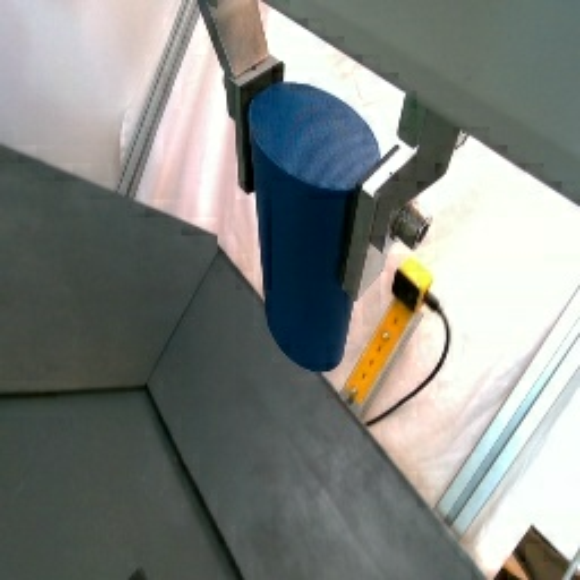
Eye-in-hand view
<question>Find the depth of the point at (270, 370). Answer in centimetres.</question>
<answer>~52.1 cm</answer>
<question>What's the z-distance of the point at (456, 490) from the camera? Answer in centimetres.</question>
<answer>~45.4 cm</answer>
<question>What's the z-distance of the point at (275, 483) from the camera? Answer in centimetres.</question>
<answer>~43.8 cm</answer>
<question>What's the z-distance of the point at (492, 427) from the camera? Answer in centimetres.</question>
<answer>~44.7 cm</answer>
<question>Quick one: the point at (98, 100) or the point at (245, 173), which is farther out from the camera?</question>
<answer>the point at (98, 100)</answer>
